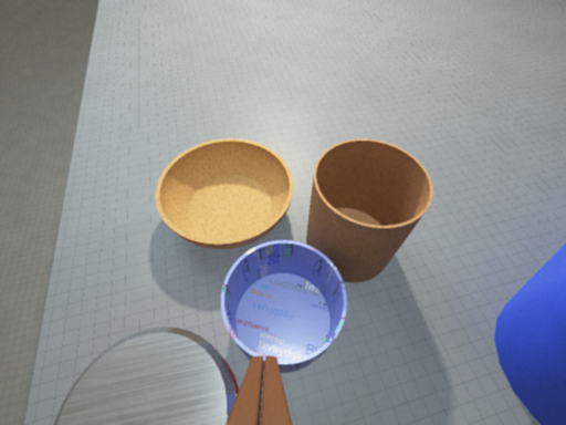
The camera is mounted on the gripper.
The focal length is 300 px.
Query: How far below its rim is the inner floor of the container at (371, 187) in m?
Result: 0.07
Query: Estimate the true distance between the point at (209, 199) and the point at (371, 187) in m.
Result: 0.13
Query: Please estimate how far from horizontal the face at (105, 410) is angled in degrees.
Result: 0
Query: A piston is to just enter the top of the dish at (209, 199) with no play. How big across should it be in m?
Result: 0.10
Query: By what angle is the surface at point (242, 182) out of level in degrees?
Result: 2
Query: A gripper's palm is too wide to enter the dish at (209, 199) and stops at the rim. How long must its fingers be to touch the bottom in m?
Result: 0.03
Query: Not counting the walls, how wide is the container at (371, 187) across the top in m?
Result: 0.06
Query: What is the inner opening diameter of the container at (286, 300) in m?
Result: 0.06
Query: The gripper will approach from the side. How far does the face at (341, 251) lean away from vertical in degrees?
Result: 1
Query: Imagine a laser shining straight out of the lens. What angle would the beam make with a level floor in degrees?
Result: 55
